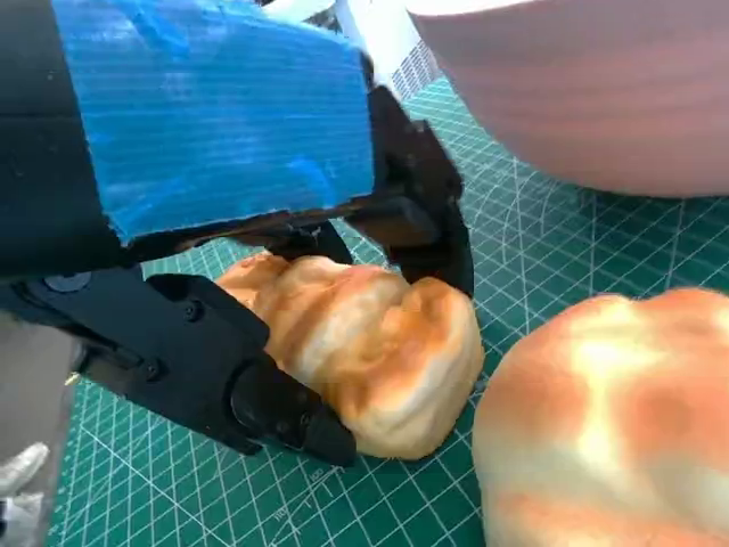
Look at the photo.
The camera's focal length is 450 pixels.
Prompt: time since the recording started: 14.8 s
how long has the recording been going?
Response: it's been going for 14.8 seconds.

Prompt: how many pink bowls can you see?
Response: just one

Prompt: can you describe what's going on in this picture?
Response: a black robot gripper with blue tape on it is closing around a bread roll on a green cutting mat with a white grid. another piece of bread sits to the right, and part of a pink bowl shows at the top right.

Prompt: How far does the camera sit from the small bread roll at column 370, row 353?
Response: 12.7cm

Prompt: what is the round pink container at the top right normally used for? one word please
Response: holding

